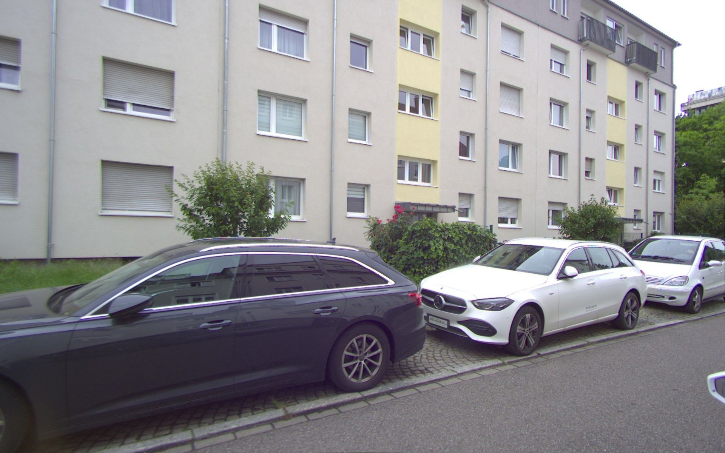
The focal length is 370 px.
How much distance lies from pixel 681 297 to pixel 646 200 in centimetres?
2256

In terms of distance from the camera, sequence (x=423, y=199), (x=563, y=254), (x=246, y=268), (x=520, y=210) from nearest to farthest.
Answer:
(x=246, y=268)
(x=563, y=254)
(x=423, y=199)
(x=520, y=210)

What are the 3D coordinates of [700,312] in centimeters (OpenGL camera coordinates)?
(707, -168, -784)

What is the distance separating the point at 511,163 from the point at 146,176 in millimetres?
16547

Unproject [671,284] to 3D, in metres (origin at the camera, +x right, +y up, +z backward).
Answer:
(6.56, -1.14, -7.95)

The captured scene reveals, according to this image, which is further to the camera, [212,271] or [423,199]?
[423,199]

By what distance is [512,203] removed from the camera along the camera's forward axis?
19.2m

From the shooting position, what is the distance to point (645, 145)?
84.9ft

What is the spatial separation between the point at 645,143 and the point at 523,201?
45.3 feet

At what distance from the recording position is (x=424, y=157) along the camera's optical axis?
16.1 metres

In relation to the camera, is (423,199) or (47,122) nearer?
(47,122)

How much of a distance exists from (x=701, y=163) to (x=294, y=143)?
4435 centimetres

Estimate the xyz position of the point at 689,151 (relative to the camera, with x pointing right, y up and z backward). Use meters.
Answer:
(32.72, 7.56, -37.54)

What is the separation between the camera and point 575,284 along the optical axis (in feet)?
18.3

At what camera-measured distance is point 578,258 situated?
5.95 metres

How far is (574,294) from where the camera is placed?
5.57m

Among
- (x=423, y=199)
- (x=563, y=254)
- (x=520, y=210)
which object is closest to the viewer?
(x=563, y=254)

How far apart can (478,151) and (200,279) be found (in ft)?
51.0

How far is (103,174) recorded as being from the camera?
10405 millimetres

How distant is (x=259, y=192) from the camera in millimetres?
9216

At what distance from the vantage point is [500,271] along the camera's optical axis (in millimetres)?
5410

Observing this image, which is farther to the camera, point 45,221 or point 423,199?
point 423,199

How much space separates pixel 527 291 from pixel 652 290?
5266 millimetres
